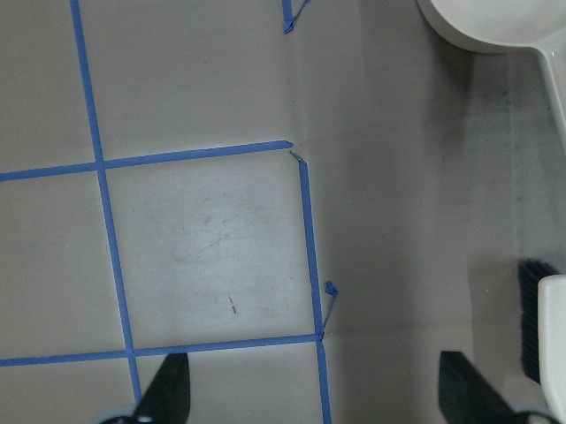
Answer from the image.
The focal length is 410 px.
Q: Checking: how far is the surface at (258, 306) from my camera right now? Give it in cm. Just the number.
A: 49.6
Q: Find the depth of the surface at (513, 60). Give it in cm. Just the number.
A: 44.6
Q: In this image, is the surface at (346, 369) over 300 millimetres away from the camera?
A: yes
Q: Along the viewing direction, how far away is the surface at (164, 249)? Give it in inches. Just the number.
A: 19.4
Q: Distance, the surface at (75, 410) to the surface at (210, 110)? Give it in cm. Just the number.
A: 41.6
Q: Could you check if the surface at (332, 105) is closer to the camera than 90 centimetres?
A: yes
